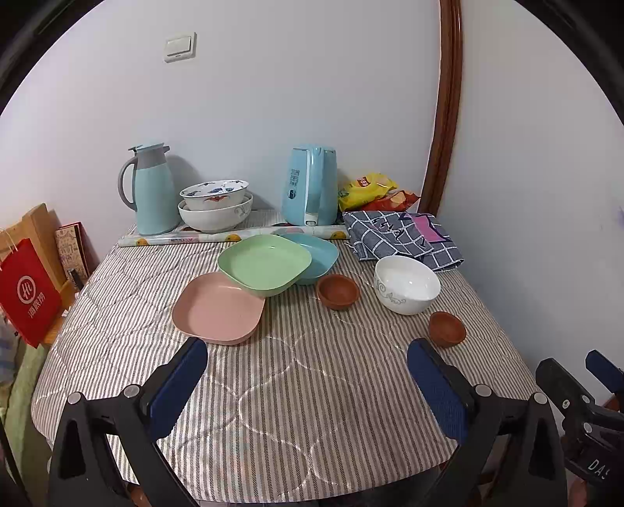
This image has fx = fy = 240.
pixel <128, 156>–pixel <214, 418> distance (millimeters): 730
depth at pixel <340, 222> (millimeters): 641
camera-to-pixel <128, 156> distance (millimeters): 509
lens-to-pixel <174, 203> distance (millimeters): 559
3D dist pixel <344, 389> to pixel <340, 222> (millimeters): 462
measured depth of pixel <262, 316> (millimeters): 373
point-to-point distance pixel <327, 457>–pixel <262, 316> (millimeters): 233
